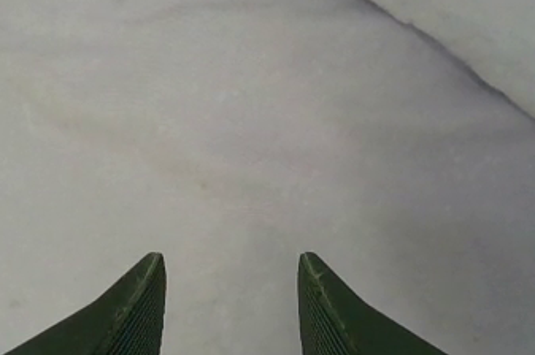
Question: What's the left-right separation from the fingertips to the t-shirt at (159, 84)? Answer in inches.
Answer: left 1.3

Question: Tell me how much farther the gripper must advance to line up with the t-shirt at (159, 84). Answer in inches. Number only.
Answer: 5.3

